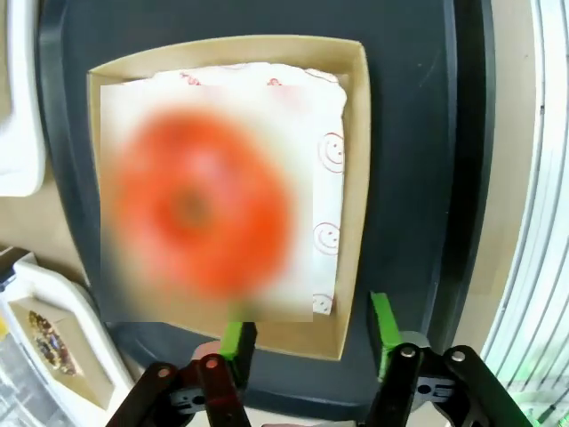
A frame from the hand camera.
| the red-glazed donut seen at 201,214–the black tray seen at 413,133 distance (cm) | 10.4 |
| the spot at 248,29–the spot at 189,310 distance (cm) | 14.4 |
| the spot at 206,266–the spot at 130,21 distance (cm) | 15.2 |
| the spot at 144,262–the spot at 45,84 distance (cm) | 15.5 |
